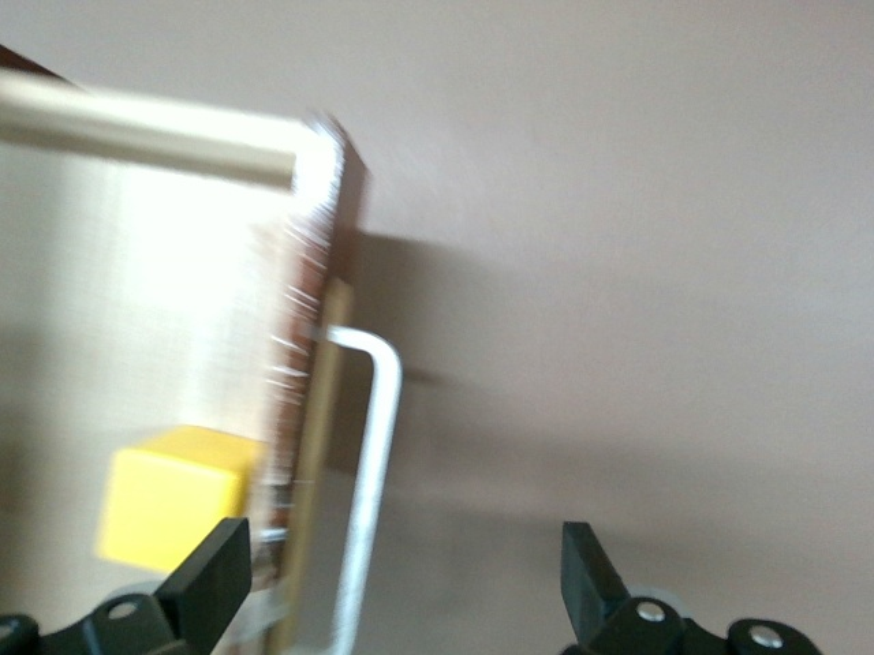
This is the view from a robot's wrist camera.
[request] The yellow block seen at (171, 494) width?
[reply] around 6 centimetres
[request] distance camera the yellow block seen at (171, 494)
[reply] around 22 centimetres
